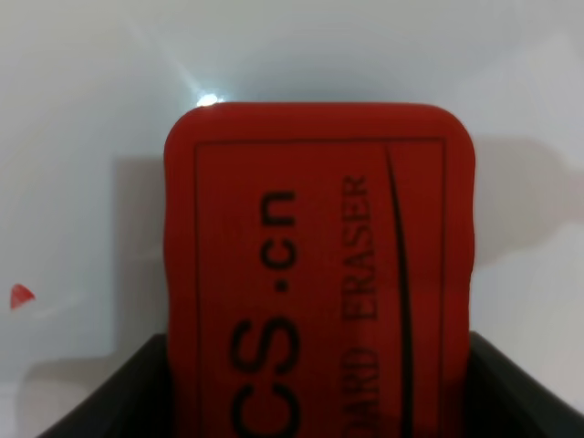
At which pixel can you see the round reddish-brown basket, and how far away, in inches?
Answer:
No round reddish-brown basket in view, so I can't say.
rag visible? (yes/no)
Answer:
no
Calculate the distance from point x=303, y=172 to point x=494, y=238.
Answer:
about 2.2 inches
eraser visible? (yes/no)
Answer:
yes
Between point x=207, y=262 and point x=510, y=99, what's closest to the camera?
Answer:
point x=207, y=262
